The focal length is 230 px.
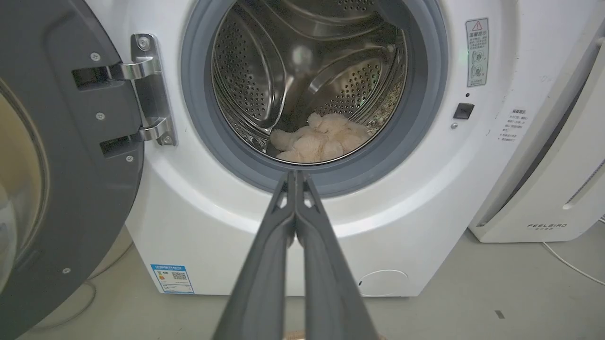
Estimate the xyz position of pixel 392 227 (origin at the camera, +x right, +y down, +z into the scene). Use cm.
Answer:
(16.2, 11.2, 40.4)

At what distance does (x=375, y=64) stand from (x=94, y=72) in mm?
617

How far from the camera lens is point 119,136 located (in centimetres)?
24.9

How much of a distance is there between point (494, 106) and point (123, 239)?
2.901ft

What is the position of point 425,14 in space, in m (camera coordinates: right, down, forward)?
(0.138, -0.164, 0.248)

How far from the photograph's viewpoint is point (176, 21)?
25.0cm

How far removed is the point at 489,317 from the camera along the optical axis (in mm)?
541

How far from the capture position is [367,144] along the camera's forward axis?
1.358ft

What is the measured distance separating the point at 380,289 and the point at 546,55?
50.4 cm

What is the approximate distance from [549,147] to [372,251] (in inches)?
20.79

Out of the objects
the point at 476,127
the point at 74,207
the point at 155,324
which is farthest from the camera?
the point at 155,324

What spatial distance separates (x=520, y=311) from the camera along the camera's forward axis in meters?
0.552

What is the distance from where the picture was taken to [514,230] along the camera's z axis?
683mm

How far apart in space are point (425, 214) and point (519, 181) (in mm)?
447

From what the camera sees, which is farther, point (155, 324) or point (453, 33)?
point (155, 324)

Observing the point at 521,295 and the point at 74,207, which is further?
the point at 521,295

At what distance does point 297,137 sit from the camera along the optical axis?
557 millimetres

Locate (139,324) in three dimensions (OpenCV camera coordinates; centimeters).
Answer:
(-34.0, 34.1, 47.6)

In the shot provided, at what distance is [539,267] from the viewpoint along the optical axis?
0.666 m

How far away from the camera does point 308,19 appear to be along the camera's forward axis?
0.566 metres

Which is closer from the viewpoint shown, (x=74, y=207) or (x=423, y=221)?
(x=74, y=207)

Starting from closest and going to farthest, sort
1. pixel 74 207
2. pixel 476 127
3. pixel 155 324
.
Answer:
pixel 74 207, pixel 476 127, pixel 155 324

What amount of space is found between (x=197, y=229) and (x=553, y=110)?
0.810 metres
